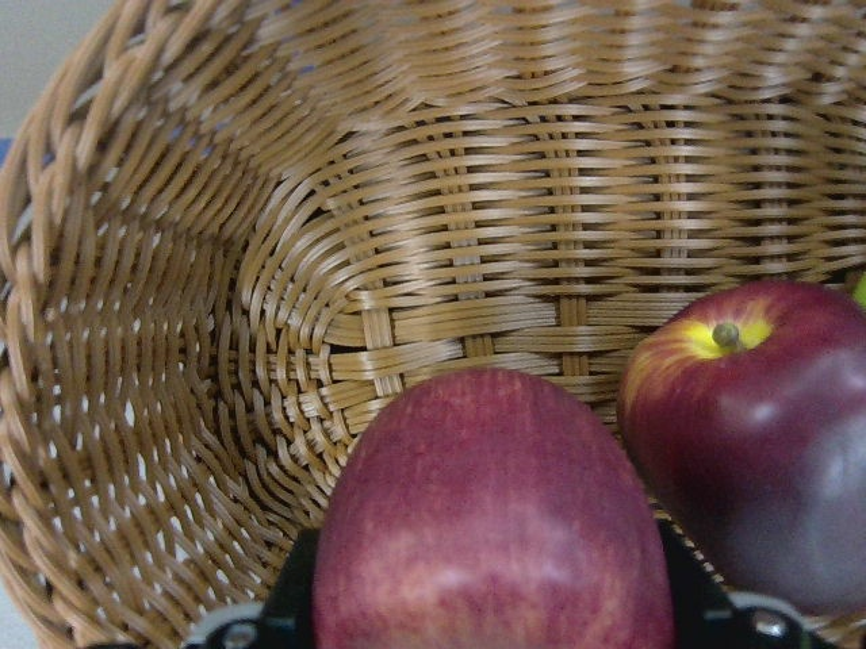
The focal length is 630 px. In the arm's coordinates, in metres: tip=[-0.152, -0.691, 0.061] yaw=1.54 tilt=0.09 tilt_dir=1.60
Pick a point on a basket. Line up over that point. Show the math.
Basket: pixel (280, 212)
Going straight down, the gripper lands at: (460, 487)
Error right in the picture ≈ -0.054 m
Error up in the picture ≈ 0.090 m
Picture right, in the arm's axes = (cos(yaw), sin(yaw)) = (cos(1.54), sin(1.54)) = (0.031, 1.000)
Picture up, in the arm's axes = (-sin(yaw), cos(yaw)) = (-1.000, 0.031)
Move = error right × picture right + error up × picture up = -0.054 × (0.031, 1.000) + 0.090 × (-1.000, 0.031) = (-0.092, -0.051) m
Goal = tip + move = (-0.152, -0.691) + (-0.092, -0.051) = (-0.244, -0.742) m
Distance to move = √((-0.092)² + (-0.051)²) = 0.105 m
Lined up to begin with (within 0.02 m)? 0.105 ≥ 0.02, so no
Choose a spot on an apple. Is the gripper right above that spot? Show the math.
Apple: pixel (489, 523)
Going straight down, the gripper lands at: (460, 487)
Error right in the picture ≈ -0.005 m (measured parallel to the ground, though from here the point appears right of the landing spot)
Error up in the picture ≈ 0.025 m (measured parallel to the ground, though from here the point appears below the landing spot)
Picture right, in the arm's axes = (cos(yaw), sin(yaw)) = (cos(1.54), sin(1.54)) = (0.031, 1.000)
Picture up, in the arm's axes = (-sin(yaw), cos(yaw)) = (-1.000, 0.031)
Move = error right × picture right + error up × picture up = -0.005 × (0.031, 1.000) + 0.025 × (-1.000, 0.031) = (-0.025, -0.004) m
Goal = tip + move = (-0.152, -0.691) + (-0.025, -0.004) = (-0.177, -0.695) m
Distance to move = √((-0.025)² + (-0.004)²) = 0.025 m
Lined up (within 0.02 m)? 0.025 ≥ 0.02, so no
